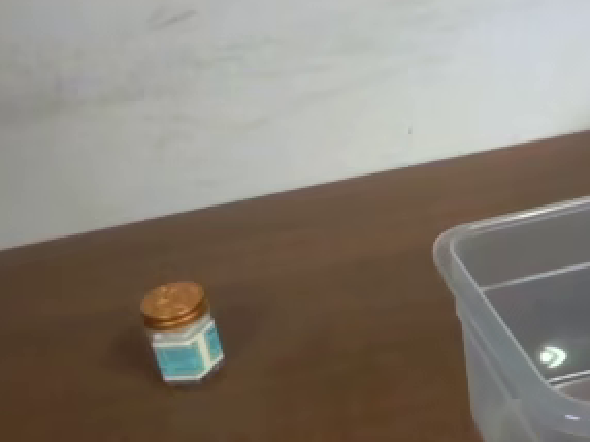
End to end, the small gold-lidded jar spans about 60 millimeters.
The real-world width of the small gold-lidded jar is close to 37 millimeters.
